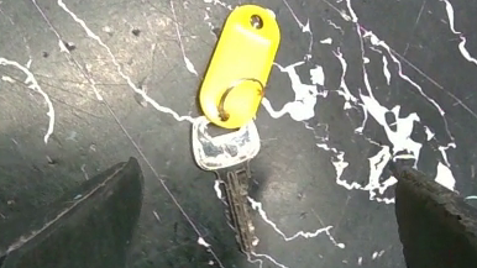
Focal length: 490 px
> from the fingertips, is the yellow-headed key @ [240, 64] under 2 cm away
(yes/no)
no
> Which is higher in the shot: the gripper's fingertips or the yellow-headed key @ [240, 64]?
the yellow-headed key @ [240, 64]
